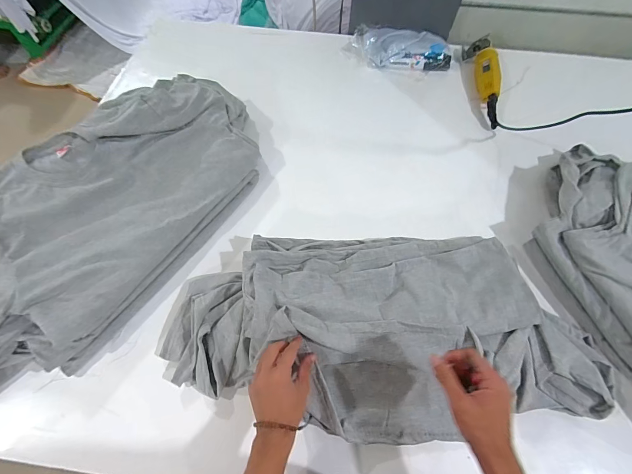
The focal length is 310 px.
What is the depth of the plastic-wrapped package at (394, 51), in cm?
97.7
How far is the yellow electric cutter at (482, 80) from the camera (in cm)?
90.9
